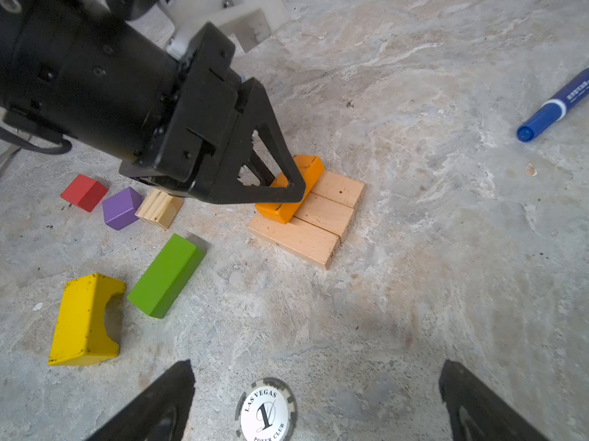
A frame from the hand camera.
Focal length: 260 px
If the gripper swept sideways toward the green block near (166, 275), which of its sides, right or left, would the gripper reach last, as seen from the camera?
left
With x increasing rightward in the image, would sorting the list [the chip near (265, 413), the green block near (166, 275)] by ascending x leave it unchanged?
no
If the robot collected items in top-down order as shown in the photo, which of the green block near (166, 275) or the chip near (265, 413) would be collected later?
the chip
